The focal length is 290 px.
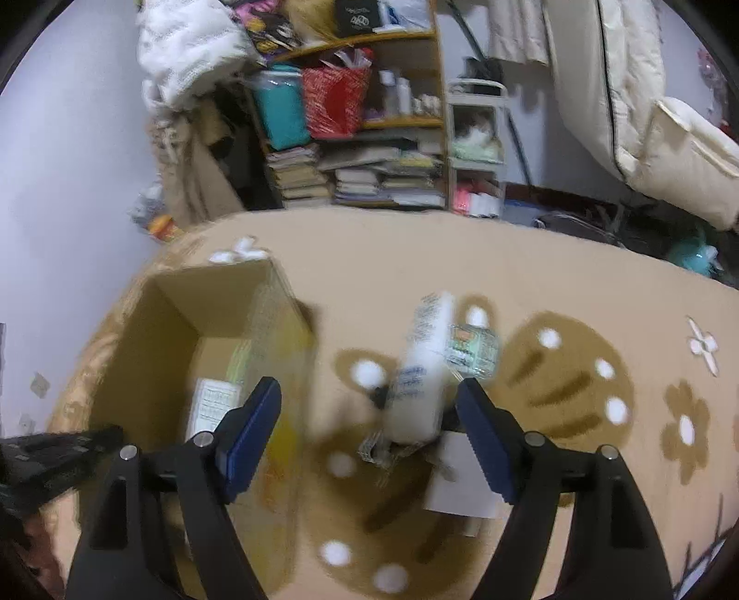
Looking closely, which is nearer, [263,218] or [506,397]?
[506,397]

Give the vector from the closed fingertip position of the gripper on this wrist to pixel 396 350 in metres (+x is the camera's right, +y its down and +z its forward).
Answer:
(0.025, 0.004, 0.136)

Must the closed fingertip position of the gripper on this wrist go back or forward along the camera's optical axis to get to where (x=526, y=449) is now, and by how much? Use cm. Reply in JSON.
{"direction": "back", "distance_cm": 6.3}

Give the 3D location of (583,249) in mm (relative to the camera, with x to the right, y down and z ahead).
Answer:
(313, -83, 320)

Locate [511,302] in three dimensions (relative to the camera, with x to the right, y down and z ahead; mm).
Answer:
(153, -5, 278)

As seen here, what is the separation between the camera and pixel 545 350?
23.5cm

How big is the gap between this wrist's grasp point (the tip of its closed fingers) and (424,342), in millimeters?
110

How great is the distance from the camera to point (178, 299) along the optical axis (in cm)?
23.7

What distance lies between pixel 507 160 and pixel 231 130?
1.192 metres

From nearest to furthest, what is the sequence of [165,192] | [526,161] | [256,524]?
[256,524], [165,192], [526,161]

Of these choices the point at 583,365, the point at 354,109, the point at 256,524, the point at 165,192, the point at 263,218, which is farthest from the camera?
the point at 165,192

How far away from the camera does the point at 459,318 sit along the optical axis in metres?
0.276

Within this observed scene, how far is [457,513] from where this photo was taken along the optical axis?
0.490 feet

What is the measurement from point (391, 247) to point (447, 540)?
328 millimetres

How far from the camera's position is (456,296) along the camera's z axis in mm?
294

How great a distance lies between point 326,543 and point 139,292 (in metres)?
0.268

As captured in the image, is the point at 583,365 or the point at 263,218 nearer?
the point at 583,365

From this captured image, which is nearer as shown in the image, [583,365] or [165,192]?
[583,365]

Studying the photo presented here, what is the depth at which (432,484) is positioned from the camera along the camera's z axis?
167 millimetres

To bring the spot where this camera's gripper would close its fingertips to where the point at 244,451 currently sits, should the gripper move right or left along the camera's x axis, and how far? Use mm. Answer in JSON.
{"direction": "left", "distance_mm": 38}

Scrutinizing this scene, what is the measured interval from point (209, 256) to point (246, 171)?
893 millimetres

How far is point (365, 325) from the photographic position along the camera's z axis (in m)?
0.286

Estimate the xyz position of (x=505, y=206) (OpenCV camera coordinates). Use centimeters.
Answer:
(61.8, -45.1, 111.7)

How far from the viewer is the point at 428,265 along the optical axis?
13.07 inches

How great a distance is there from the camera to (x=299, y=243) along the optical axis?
0.395 m

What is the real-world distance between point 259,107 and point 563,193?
1335 mm

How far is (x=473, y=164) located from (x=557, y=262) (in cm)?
66.9
